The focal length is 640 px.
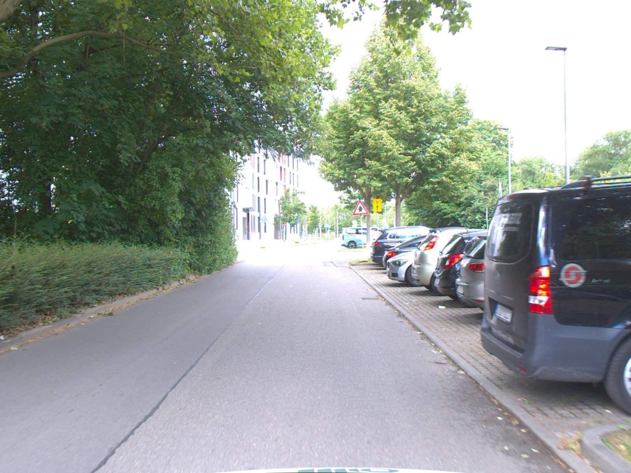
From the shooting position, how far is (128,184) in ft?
56.6

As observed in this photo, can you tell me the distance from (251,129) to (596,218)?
14036mm

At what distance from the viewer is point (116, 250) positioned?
13498 millimetres

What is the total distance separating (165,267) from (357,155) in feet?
50.2

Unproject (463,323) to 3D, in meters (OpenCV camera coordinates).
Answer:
(2.41, 1.36, 10.41)

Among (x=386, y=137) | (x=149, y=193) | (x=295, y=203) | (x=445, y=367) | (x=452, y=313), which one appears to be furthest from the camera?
(x=295, y=203)

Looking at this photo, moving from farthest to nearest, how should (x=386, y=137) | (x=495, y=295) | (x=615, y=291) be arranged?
(x=386, y=137) → (x=495, y=295) → (x=615, y=291)

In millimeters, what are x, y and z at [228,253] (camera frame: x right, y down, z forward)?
(-3683, 693, 26850)

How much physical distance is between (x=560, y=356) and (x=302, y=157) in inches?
559

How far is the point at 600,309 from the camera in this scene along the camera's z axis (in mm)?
5066

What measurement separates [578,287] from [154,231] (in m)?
15.7

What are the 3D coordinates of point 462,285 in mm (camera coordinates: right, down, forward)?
(2558, 821, 11071)

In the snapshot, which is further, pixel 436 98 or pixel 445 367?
pixel 436 98

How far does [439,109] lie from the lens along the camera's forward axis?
2982 centimetres

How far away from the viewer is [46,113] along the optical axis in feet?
45.0

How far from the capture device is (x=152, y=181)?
1604cm

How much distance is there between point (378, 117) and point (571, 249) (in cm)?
2718

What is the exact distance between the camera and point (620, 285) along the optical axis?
512 centimetres

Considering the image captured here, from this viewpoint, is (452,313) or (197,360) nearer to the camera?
(197,360)

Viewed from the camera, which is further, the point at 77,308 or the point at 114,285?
the point at 114,285

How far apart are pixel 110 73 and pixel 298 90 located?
18.9 ft

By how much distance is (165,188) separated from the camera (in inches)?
634

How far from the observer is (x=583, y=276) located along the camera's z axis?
16.9 feet
